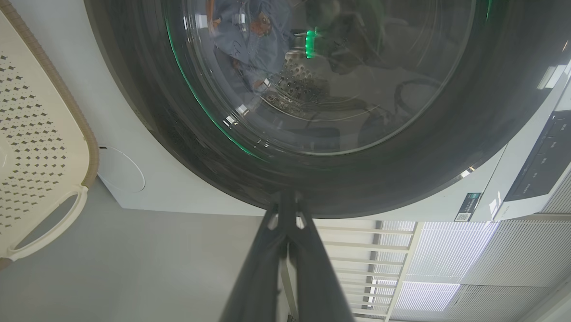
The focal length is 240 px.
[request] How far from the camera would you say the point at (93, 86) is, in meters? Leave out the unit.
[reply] 0.309
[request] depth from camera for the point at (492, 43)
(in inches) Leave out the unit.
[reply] 7.7
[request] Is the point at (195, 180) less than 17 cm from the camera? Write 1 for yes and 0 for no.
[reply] 0
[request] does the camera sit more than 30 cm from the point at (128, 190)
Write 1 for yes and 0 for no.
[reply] 1
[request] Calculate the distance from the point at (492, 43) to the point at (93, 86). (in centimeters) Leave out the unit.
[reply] 45.5
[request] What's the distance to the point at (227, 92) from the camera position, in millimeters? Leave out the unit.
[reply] 302
